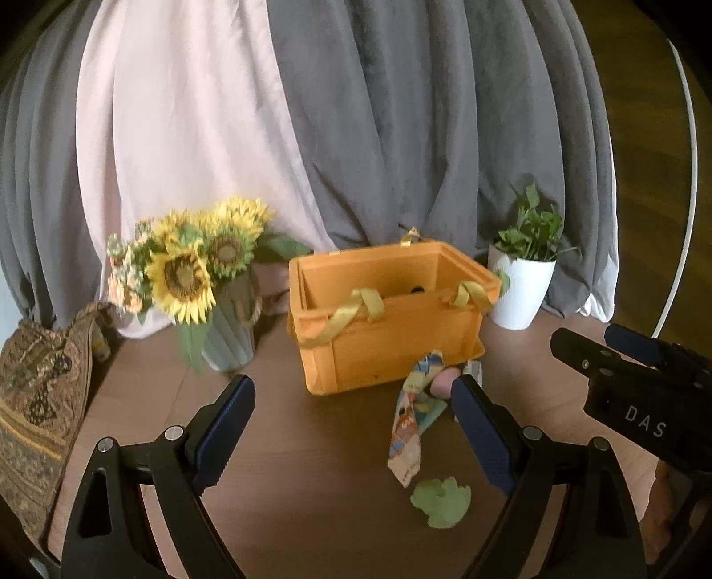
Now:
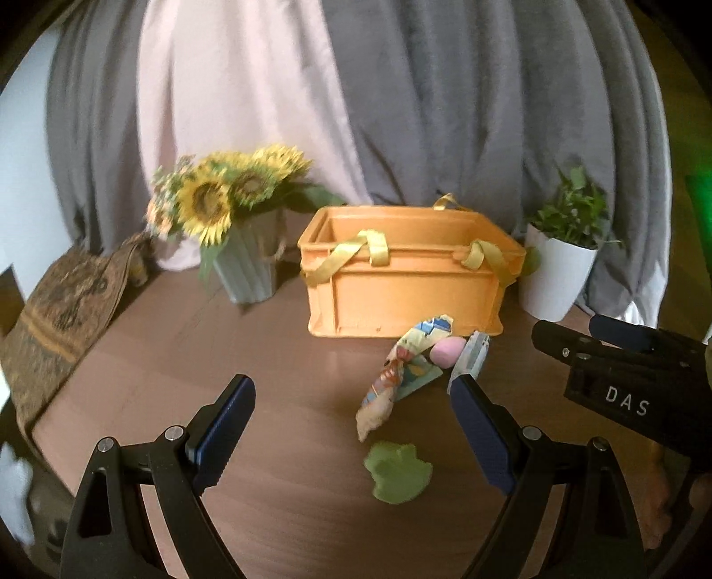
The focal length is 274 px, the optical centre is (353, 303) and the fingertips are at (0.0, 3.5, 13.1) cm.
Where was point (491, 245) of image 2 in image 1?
[474, 283]
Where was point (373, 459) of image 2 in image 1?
[419, 497]
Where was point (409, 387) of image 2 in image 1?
[422, 425]
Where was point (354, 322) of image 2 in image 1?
[353, 375]
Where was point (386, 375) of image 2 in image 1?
[407, 423]
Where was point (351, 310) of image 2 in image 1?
[350, 365]
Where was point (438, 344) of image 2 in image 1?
[436, 379]
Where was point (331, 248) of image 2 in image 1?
[329, 313]
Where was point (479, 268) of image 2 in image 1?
[465, 306]
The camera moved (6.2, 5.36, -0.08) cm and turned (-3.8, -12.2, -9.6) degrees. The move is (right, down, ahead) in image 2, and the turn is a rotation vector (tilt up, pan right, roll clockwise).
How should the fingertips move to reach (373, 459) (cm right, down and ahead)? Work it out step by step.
Same point in image 1: (419, 497)
Lens distortion: too large to triangulate
Estimated depth ≈ 20.4 cm
Right of the camera ≈ 1.7 cm
Down from the camera ≈ 13.1 cm
Offset = (right, down, depth) - fingertips = (1.7, 13.1, 20.4) - (0.0, 3.5, 13.1) = (1.7, 9.6, 7.3) cm
Between the fingers? no
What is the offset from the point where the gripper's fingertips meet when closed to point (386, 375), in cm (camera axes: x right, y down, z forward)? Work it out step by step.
Same point in image 1: (407, 423)
Lens distortion: small
Corrected for the turn = (407, 423) rotated by (3.8, 12.2, 9.6) degrees = (448, 421)
Shift in x = 448 - 386 = 62 px
Pixels from centre = 448 - 353 = 95 px
Depth = (focal length · move right - pixels from centre · move ahead) / shift = (274 · 6.2 - 95 · (-0.08)) / 62 = (1698.8 - (-7.6)) / 62 = 1706.4 / 62 = 27.5 cm
Right of the camera ≈ 3.5 cm
Down from the camera ≈ 7.5 cm
Offset = (right, down, depth) - fingertips = (3.5, 7.5, 27.5) - (0.0, 3.5, 13.1) = (3.5, 4.0, 14.4) cm
Between the fingers? no
